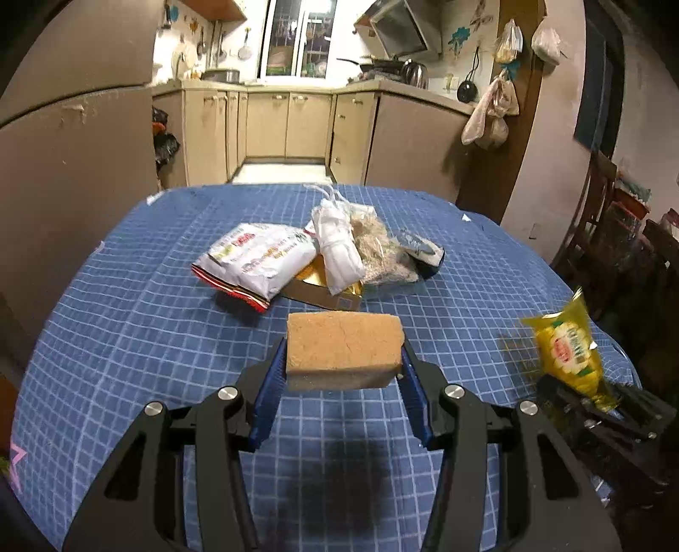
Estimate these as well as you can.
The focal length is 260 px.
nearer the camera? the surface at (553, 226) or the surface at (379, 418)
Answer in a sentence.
Of the surface at (379, 418) and the surface at (553, 226), the one nearer the lens is the surface at (379, 418).
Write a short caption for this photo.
Gripper holding a tan block over a kitchen table
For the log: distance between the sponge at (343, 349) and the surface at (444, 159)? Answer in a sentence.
The segment joining the sponge at (343, 349) and the surface at (444, 159) has a length of 123.8 centimeters.
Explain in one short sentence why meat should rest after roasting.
Resting helps the meat hold on to its juices when it is cut.
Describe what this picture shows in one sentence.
A black gripper with blue pads holds a tan block above a table with a blue checked cloth and several packages on it, while another gripper holds a yellow packet at the right and a kitchen is visible behind.
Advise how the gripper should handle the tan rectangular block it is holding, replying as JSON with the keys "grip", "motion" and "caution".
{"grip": "Keep the jaws on its two opposite ends with steady, moderate pressure.", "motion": "Lift it straight up and keep it level, then lower it slowly onto a clear patch of the table.", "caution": "Avoid bumping the packages behind it, and don't squeeze harder than needed in case it is soft or crumbly."}
